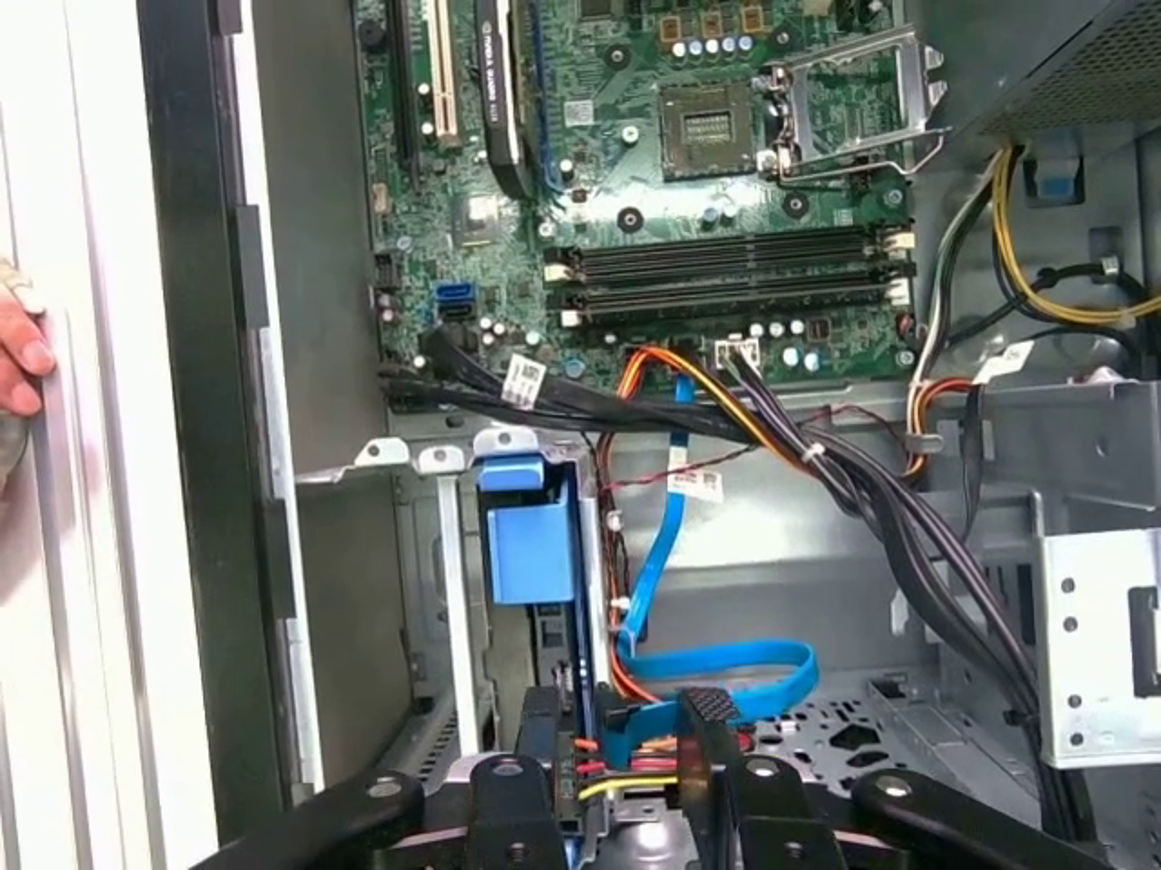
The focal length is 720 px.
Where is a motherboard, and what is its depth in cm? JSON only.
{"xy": [583, 200], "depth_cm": 33.0}
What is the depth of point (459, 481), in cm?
20.1
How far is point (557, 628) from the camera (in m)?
0.199
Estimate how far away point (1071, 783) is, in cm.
20.4
